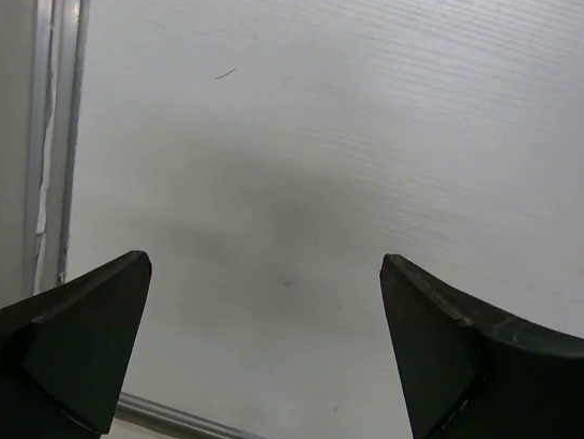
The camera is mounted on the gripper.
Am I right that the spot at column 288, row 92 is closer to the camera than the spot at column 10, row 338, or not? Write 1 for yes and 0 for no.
0
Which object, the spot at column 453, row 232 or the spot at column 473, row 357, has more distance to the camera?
spot at column 453, row 232
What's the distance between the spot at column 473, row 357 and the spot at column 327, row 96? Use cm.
18.3
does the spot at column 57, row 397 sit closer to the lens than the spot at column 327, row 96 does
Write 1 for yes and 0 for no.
1
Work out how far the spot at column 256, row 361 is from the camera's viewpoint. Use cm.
29.9
